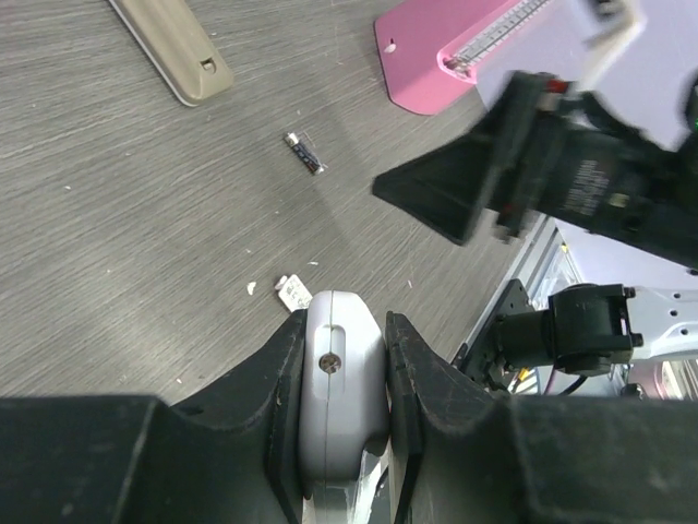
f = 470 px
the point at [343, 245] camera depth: 42.0 cm
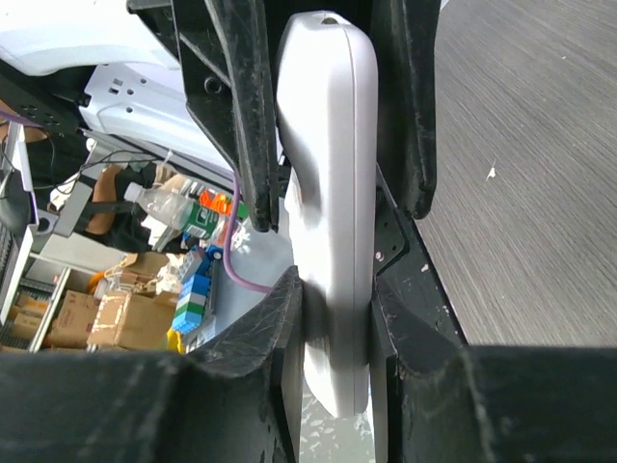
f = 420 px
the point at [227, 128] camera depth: 13.9 cm
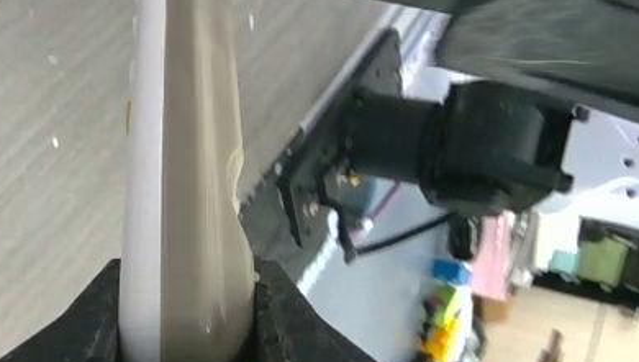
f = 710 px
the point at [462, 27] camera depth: 15.7 cm
